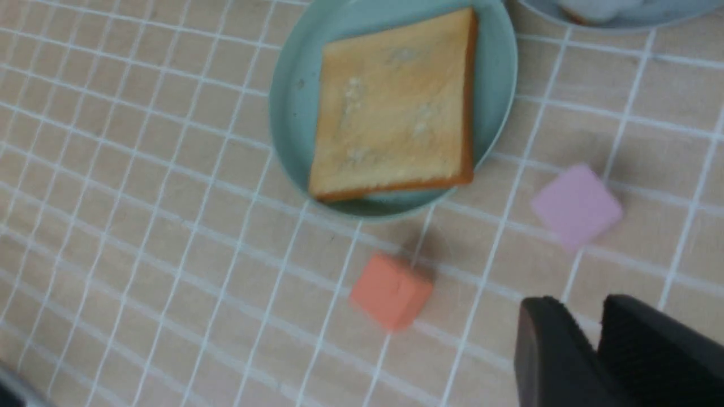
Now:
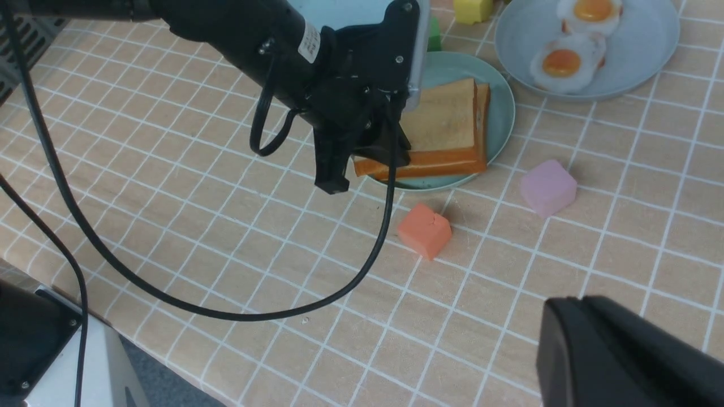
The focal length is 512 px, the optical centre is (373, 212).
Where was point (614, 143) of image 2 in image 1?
[693, 102]
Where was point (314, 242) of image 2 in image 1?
[255, 297]
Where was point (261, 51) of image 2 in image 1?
moved
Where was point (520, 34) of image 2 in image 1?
out of view
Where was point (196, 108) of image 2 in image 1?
[96, 91]
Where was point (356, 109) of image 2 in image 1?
moved
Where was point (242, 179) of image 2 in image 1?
[161, 198]
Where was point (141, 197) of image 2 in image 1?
[58, 231]
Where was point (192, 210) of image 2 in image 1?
[113, 249]
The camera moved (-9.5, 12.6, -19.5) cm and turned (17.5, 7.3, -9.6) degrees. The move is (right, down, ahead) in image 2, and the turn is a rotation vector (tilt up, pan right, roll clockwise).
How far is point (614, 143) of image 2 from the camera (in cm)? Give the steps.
Same point in image 1: (693, 102)
Lens distortion: small
Without the rotation = (693, 102) rotated by (-17.5, -7.3, 9.6) degrees = (608, 307)
Shift in y = 307 − 143 = 164 px
Pixels from centre = 307 − 212 = 95 px
Depth = (focal length × move down − pixels from centre × move ahead) / shift = (512 × 12.6 − 95 × (-19.5)) / 164 = (6451.2 − (-1852.5)) / 164 = 8303.7 / 164 = 50.6 cm
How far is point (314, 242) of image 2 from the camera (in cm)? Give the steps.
Same point in image 1: (255, 297)
Lens distortion: small
Without the rotation = (255, 297) rotated by (-17.5, -7.3, 9.6) degrees = (139, 448)
Shift in y = 448 − 242 = 206 px
Pixels from centre = 448 − 212 = 236 px
Depth = (focal length × move down − pixels from centre × move ahead) / shift = (512 × 12.6 − 236 × (-19.5)) / 206 = (6451.2 − (-4602)) / 206 = 11053.2 / 206 = 53.7 cm
